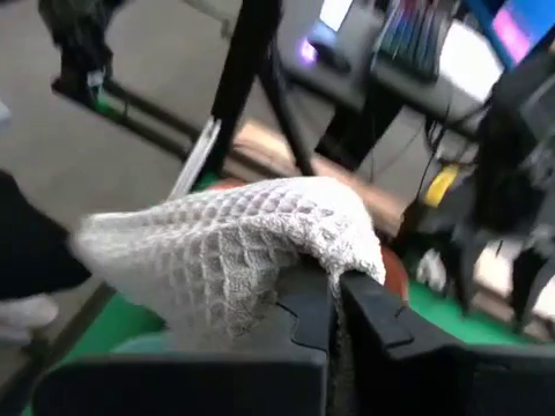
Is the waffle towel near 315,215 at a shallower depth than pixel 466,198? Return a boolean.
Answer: true
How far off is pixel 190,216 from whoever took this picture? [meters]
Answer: 0.129 m
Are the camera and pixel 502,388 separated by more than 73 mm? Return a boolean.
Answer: false
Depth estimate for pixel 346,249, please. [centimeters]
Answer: 9.5 cm
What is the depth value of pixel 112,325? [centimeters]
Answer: 41.9 cm
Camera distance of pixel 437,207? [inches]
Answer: 13.1 in
